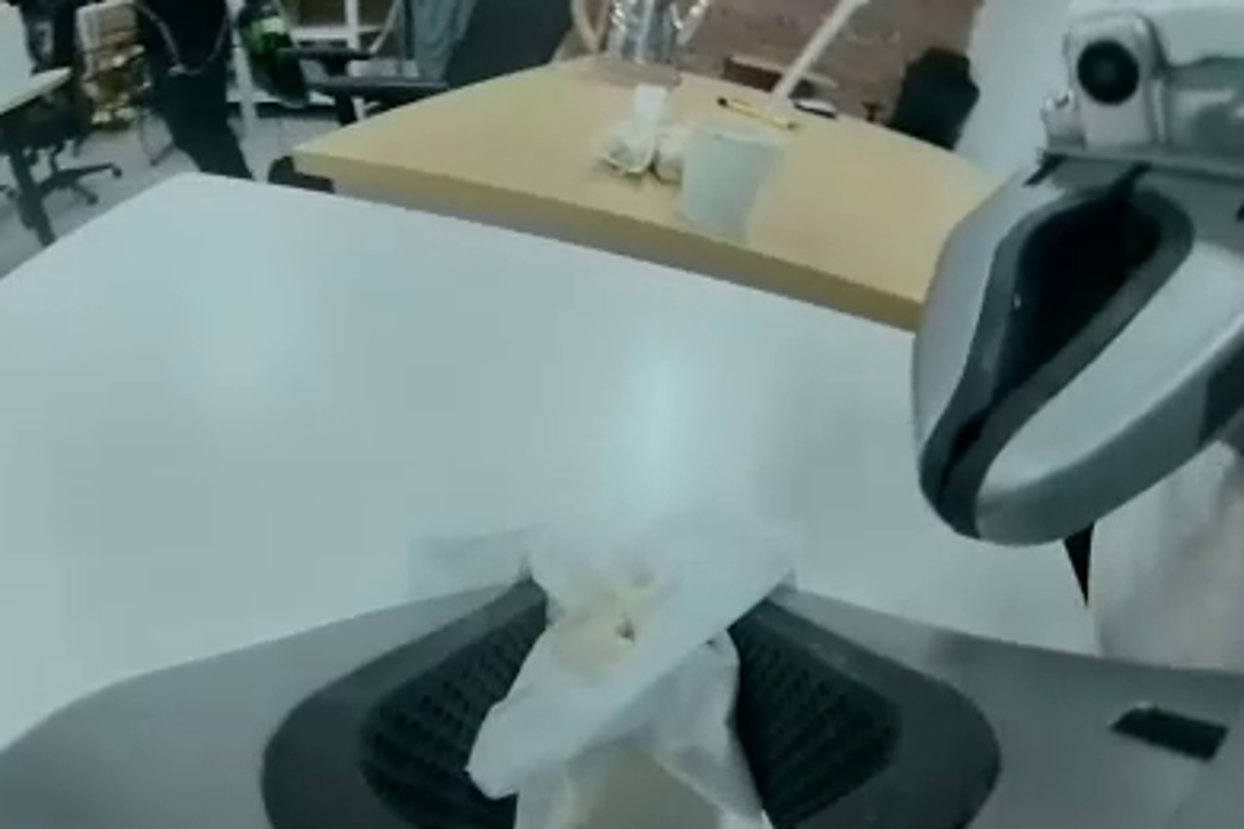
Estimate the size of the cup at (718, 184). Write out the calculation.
True span: about 7.5 cm
Edges: (698, 228), (742, 133)
Span in pixels = sqrt((742 - 698)^2 + (228 - 133)^2) = 105 px
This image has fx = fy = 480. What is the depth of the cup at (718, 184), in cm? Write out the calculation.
Depth = focal length * true span / span in pixels = 480 * 7.5 / 105 = 34.3 cm
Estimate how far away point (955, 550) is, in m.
0.15
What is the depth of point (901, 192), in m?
0.52
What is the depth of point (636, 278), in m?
0.26
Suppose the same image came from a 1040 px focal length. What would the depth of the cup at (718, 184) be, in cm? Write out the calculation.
Depth = focal length * true span / span in pixels = 1040 * 7.5 / 105 = 74.3 cm
